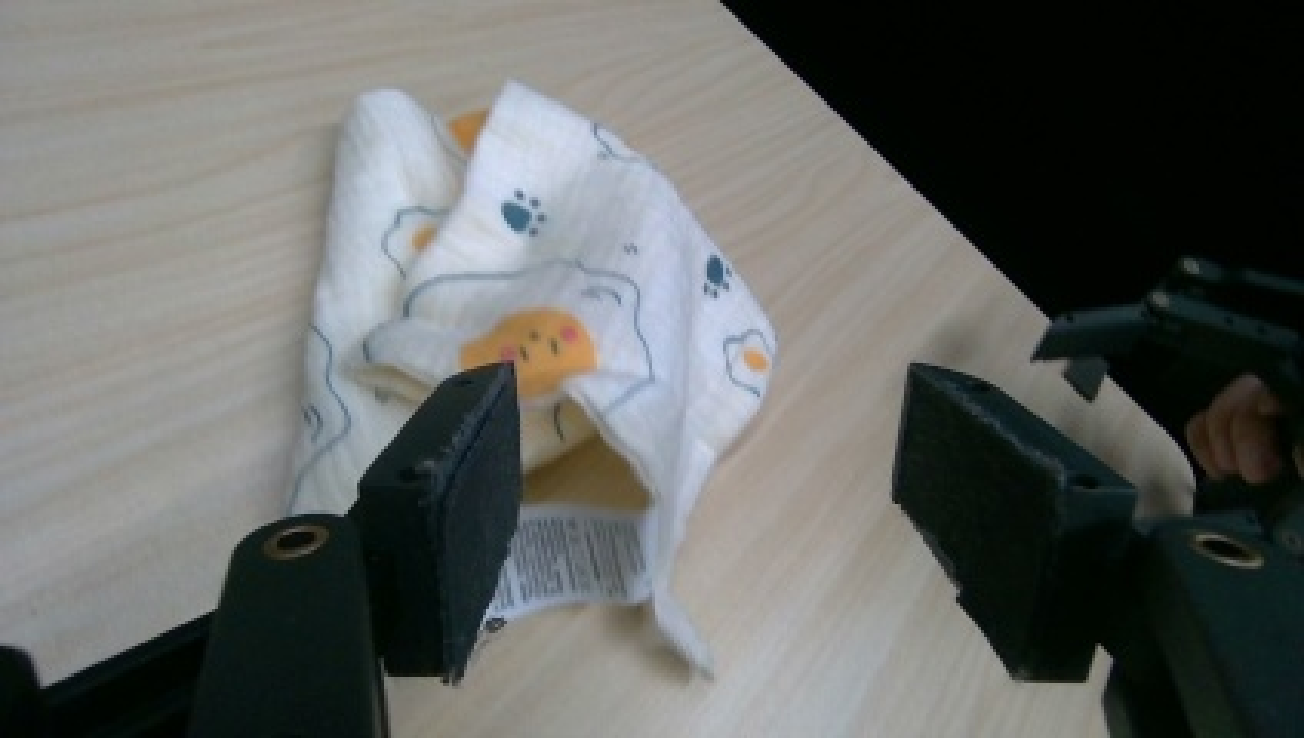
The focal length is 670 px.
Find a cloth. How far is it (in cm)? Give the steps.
Pixel: (527, 256)
Opposite edges: (314, 314), (759, 408)
Size in pixels = √((759 - 314)² + (408 - 314)²) = 455 px
Real size ≈ 14.3 cm
Distance = focal length × real size / size in pixels = 670 × 14.3 / 455 = 21.1 cm
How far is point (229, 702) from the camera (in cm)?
4.8
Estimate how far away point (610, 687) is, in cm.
18.0
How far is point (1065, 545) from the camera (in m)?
0.069
